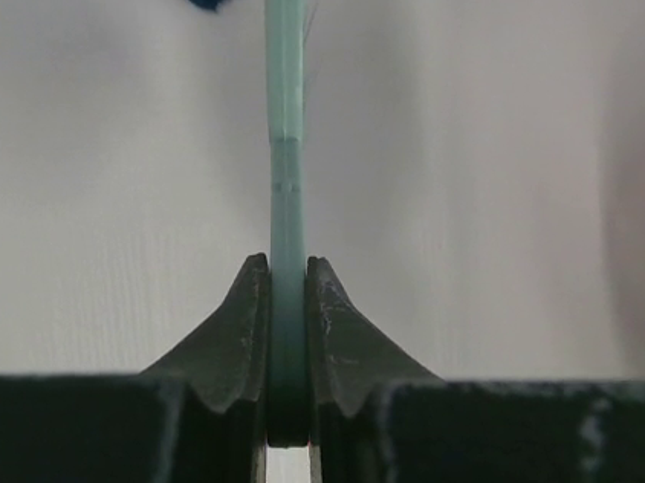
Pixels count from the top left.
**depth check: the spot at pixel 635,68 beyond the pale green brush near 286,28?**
Yes

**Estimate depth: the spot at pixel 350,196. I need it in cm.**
Roughly 42.8 centimetres.

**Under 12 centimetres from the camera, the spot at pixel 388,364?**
Yes

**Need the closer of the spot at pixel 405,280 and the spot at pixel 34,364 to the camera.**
That's the spot at pixel 34,364.

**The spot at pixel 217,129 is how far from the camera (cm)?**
38.3 centimetres from the camera.

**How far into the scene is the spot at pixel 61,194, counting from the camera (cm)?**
34.6 centimetres.

